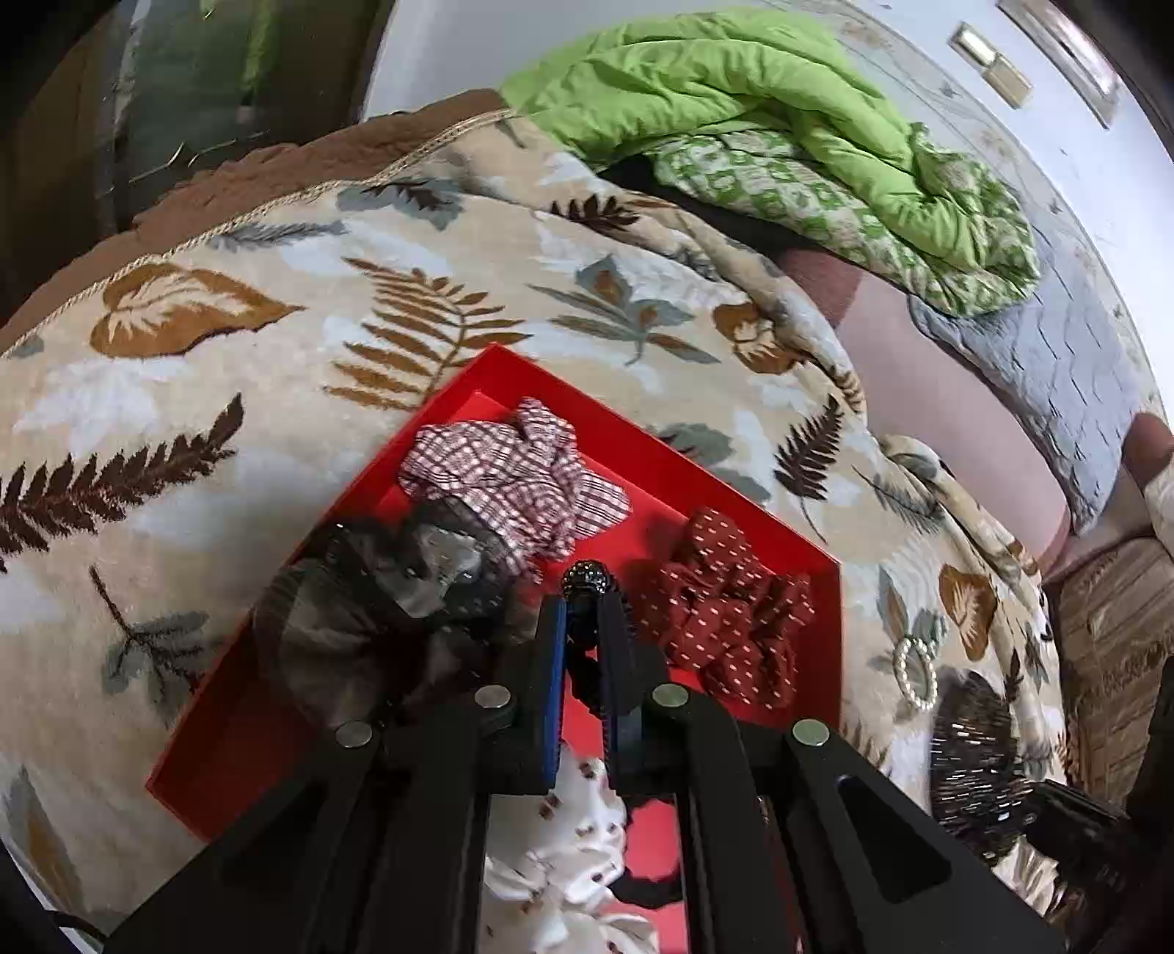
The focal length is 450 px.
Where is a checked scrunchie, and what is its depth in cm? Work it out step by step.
Location: (513, 478)
Edges: (442, 424), (588, 537)
Span in pixels = sqrt((588 - 442)**2 + (537 - 424)**2) = 185 px
Physical span ~ 7.6 cm
Distance from the camera = focal length * physical span / span in pixels = 450 * 7.6 / 185 = 18.5 cm
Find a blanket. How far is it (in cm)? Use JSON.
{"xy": [219, 410], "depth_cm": 16.5}
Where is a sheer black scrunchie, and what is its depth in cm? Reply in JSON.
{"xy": [382, 609], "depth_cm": 11.2}
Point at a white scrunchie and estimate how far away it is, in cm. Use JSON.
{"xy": [565, 859], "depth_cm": 9.4}
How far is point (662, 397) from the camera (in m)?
0.310
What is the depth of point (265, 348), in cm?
19.2
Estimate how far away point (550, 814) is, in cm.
8.8
